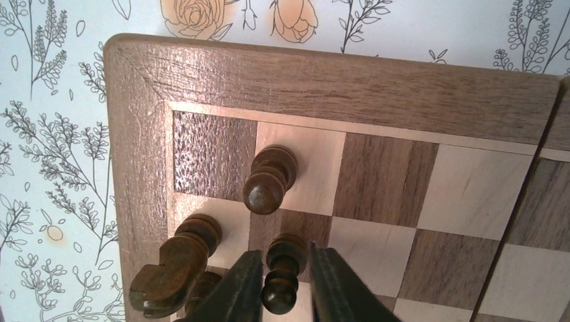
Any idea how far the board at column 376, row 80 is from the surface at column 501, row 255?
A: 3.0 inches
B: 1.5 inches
A
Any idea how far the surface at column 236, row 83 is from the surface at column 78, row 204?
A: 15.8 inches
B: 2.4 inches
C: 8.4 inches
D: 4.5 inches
D
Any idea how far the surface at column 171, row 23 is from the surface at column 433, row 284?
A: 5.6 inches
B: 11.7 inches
A
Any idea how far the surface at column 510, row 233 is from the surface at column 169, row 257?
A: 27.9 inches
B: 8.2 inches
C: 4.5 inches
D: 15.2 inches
C
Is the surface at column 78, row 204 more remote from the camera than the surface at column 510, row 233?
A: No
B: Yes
B
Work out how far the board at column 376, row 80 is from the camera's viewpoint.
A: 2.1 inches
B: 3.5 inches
B
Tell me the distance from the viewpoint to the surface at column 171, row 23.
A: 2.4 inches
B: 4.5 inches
B
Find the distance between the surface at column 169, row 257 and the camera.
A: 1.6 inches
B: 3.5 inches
B
